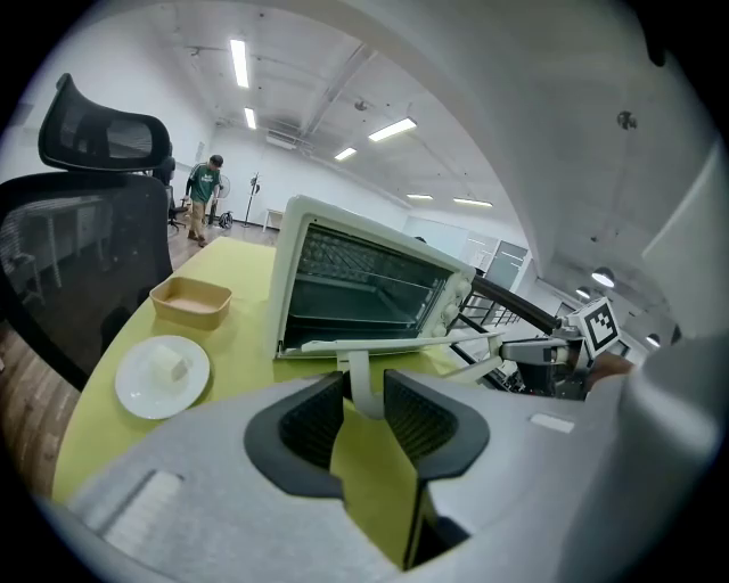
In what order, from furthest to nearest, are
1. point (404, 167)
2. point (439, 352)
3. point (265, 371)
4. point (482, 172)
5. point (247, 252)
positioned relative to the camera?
point (404, 167) → point (482, 172) → point (247, 252) → point (439, 352) → point (265, 371)

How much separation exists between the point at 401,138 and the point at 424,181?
5.931ft

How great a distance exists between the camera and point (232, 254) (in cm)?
62.2

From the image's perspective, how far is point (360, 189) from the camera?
5.72m

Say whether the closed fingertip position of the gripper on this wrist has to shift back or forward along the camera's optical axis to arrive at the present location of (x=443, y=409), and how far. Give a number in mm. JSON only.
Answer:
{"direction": "back", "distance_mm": 55}

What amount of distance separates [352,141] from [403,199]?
9.596ft

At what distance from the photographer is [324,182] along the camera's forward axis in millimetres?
5137

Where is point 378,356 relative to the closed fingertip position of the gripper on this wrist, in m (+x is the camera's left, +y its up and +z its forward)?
(-0.028, -0.114, 0.288)

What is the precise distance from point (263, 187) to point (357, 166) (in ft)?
10.21

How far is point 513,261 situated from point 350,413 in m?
5.59

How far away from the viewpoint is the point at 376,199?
6019mm

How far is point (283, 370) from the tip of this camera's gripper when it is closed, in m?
0.24

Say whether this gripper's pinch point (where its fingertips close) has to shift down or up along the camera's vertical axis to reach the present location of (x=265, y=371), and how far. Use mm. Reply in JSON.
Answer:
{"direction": "down", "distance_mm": 89}

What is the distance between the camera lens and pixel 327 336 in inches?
13.79

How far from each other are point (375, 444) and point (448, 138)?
4472mm

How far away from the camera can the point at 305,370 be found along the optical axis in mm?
288

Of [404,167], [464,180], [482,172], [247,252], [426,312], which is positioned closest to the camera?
[426,312]

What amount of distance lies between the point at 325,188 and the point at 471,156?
438.6cm

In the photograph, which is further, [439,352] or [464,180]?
[464,180]

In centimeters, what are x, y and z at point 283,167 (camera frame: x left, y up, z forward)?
(249.5, 372.0, 436.3)

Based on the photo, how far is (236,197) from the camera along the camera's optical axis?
3988mm

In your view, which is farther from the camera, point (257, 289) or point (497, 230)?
point (497, 230)

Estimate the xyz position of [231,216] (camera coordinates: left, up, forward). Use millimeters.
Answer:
(3768, 2038, 3970)

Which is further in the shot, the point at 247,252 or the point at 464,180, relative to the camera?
the point at 464,180

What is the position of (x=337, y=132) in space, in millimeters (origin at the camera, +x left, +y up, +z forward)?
(717, 4264, 3703)

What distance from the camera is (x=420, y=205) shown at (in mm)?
5951

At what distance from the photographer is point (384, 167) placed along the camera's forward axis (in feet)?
15.75
